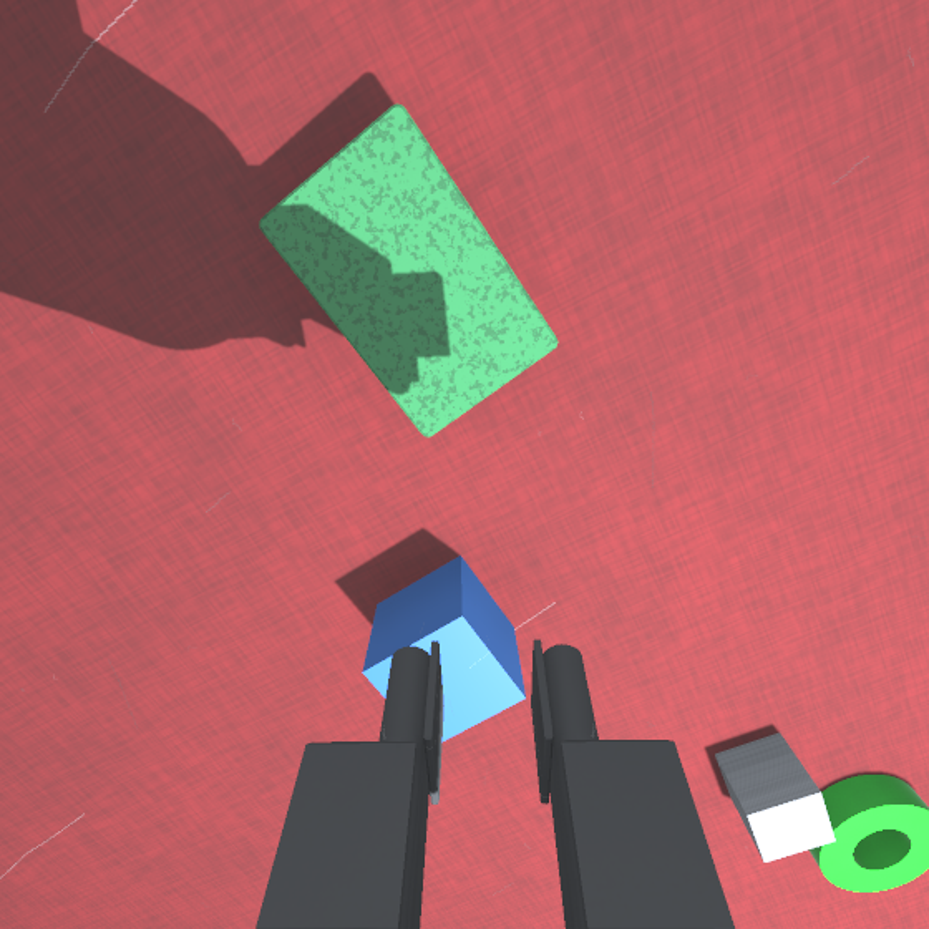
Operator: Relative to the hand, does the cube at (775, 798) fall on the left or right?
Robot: Looks like right.
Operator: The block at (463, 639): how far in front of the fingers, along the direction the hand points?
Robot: About 3.2 inches.
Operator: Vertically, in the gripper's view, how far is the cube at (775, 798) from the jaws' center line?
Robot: About 7.4 inches down.
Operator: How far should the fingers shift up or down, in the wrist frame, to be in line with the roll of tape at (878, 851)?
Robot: Estimate: 10.4 inches down.
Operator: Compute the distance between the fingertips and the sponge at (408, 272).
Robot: About 5.3 inches from the sponge at (408, 272).
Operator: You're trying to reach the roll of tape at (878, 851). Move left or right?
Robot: Right!
